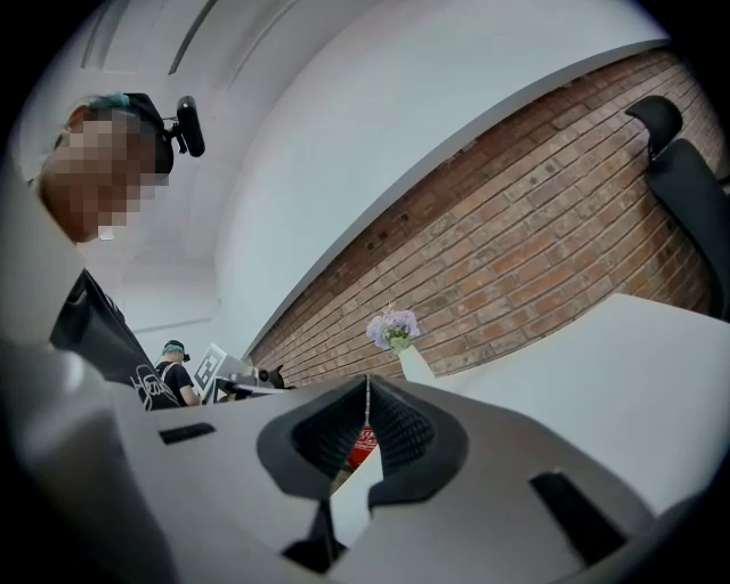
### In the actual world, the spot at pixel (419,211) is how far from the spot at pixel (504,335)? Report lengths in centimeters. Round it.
55 centimeters.

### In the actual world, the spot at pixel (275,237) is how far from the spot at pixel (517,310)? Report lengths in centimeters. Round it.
123 centimeters.

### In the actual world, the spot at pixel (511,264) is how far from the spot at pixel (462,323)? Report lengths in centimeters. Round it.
26 centimeters.

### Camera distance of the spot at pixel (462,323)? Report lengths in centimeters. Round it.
57 centimeters.

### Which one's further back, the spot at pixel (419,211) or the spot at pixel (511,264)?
The spot at pixel (419,211).

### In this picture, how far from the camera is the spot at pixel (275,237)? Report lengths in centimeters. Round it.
96 centimeters.

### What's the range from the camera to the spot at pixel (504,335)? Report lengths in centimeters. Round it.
48 centimeters.

